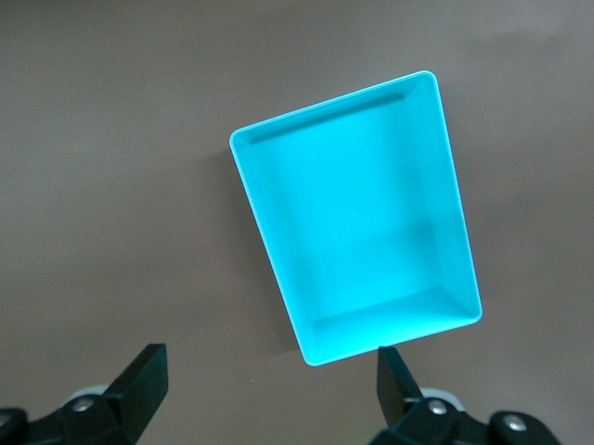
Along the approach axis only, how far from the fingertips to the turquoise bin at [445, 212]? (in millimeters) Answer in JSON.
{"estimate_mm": 308}

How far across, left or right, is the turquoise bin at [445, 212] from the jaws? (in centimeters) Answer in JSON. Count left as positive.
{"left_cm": -20.4}

